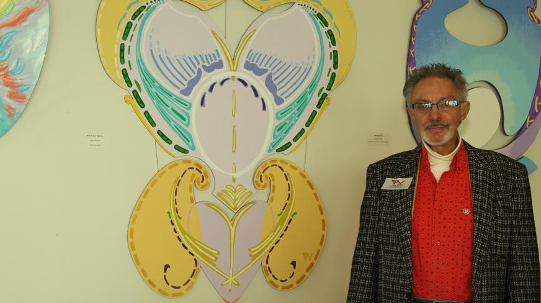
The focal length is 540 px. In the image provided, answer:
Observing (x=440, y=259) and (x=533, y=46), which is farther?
(x=533, y=46)

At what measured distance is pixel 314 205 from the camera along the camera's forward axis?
8.25 ft

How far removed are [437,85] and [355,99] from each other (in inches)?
21.2

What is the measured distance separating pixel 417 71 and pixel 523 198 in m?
0.77

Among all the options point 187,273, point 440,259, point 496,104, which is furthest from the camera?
point 496,104

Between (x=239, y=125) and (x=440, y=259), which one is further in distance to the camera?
(x=239, y=125)

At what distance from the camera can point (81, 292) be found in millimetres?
2171

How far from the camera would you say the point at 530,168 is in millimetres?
2847

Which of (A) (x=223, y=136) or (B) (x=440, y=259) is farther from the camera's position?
(A) (x=223, y=136)

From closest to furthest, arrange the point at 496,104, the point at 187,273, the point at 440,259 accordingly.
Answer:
the point at 440,259 < the point at 187,273 < the point at 496,104

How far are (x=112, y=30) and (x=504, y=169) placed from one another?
1619 millimetres

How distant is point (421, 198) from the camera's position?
2045 mm

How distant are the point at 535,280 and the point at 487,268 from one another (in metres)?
0.18

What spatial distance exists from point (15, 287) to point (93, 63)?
3.02ft

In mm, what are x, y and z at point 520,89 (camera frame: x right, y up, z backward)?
(1302, 321, -2820)

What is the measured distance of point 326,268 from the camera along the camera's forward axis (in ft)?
8.34

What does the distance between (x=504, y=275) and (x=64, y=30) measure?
190cm

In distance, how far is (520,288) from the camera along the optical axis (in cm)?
192

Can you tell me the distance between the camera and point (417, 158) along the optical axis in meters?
2.11

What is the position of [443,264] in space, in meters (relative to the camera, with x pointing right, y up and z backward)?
(0.62, -0.41, -1.95)

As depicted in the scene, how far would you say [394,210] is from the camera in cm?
204

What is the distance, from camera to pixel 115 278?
7.25 feet

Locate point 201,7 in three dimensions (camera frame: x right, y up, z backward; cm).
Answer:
(-29, 62, -233)
